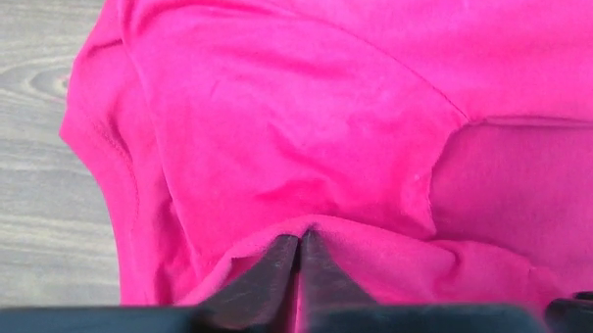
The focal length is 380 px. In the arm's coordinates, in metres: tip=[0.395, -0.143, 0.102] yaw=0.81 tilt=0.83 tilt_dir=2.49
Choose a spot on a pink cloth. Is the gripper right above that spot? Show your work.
Pink cloth: at (438, 126)
Going straight down, the gripper lands at: (318, 218)
Offset right in the picture ≈ 0.064 m
Offset up in the picture ≈ 0.050 m
Picture right, in the arm's axes = (cos(yaw), sin(yaw)) = (cos(0.81), sin(0.81)) = (0.689, 0.724)
Picture up, in the arm's axes = (-sin(yaw), cos(yaw)) = (-0.724, 0.689)
Move = offset right × picture right + offset up × picture up = 0.064 × (0.689, 0.724) + 0.050 × (-0.724, 0.689) = (0.008, 0.081) m
Goal = tip + move = (0.395, -0.143) + (0.008, 0.081) = (0.403, -0.062) m
Distance to move = √(0.008² + 0.081²) = 0.081 m
Lined up (within 0.02 m)? 0.081 ≥ 0.02, so no
